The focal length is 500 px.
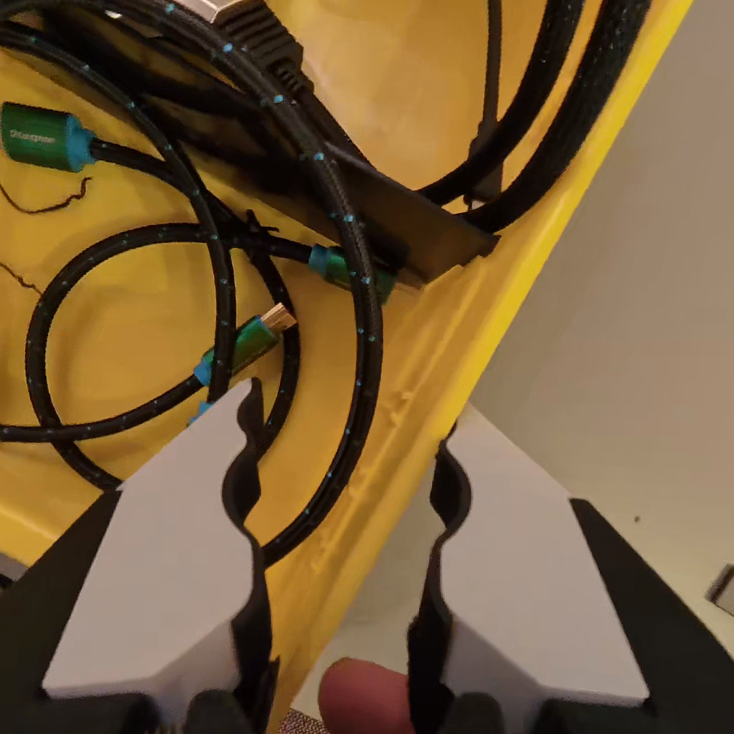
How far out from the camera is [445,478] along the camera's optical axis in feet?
0.335

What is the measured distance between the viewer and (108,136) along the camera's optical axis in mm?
195

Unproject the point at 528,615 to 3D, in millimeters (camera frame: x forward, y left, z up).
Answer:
(68, -23, -35)

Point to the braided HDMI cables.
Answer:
(132,421)

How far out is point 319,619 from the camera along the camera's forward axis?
11.8cm

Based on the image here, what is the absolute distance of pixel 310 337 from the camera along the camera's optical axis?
200 millimetres

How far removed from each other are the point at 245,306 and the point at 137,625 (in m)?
0.150

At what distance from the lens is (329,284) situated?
183 millimetres

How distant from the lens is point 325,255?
6.99 inches

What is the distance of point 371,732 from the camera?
0.330ft

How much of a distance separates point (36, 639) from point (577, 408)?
0.672 ft

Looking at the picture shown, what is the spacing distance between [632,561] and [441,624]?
33 millimetres

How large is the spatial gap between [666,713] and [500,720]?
20 mm

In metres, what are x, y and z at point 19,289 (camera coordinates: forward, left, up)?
(0.195, 0.135, 0.028)

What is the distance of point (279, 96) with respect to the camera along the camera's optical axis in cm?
11.2
